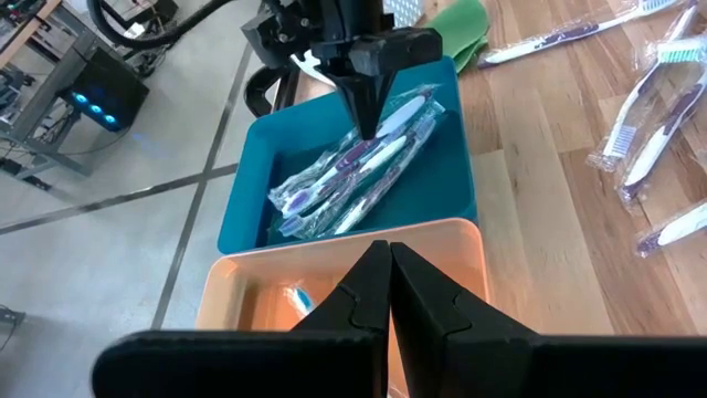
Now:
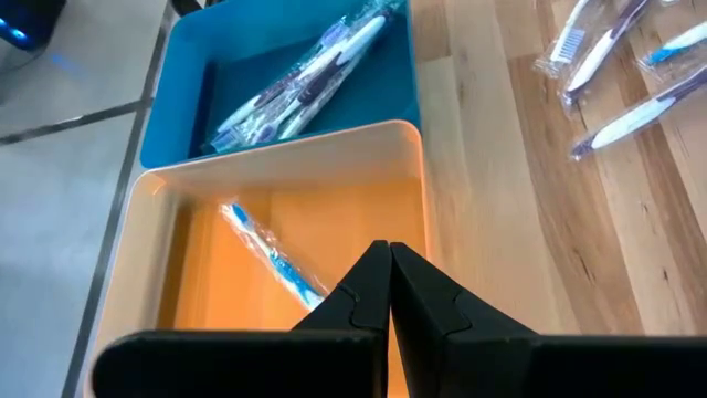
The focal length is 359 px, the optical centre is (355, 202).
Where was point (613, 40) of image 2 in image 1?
[667, 136]
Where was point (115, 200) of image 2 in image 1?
[173, 264]
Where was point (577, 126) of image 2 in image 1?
[639, 220]
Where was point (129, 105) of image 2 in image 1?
[193, 177]
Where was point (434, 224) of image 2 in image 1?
hidden
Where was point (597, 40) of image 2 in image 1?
[649, 136]
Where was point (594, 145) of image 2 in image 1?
[661, 242]
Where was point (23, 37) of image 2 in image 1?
[113, 121]
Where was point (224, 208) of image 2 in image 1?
[289, 292]
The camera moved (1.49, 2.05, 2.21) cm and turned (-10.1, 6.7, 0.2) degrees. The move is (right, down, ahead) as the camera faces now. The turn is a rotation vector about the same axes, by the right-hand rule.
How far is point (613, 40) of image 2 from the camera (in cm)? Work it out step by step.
Match in image 1: (667, 136)
Lens distortion: small
Corrected for the turn = (667, 136) rotated by (10.1, -6.7, -0.2) degrees = (612, 76)
Disparity in y = 76 - 40 = 36 px
Pixels from centre = 76 - 202 = -126 px
Depth = (focal length · move down - pixels from centre · move ahead) / disparity = (359 · 2.05 - (-126) · 2.21) / 36 = (735.95 - (-278.46)) / 36 = 1014.41 / 36 = 28.2 cm
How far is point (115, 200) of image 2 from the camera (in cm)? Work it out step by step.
Match in image 1: (173, 264)
Lens distortion: small
Corrected for the turn = (173, 264) rotated by (10.1, -6.7, -0.2) degrees = (120, 203)
Disparity in x = 120 - 115 = 5 px, too small to triangulate
Depth ≈ 183.8 cm
